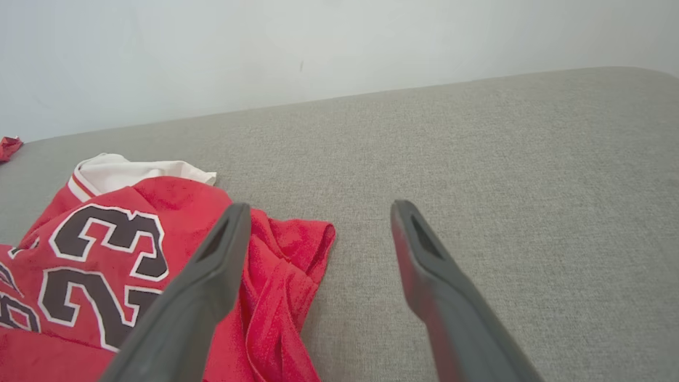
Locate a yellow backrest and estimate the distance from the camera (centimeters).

I don't see the yellow backrest anywhere in the frame.

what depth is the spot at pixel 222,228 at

Approx. 9.7 cm.

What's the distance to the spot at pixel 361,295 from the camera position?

Approx. 22.6 cm.

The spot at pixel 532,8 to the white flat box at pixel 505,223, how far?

I can't tell, because I don't see any white flat box.

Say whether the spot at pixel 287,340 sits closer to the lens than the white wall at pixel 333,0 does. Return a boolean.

True

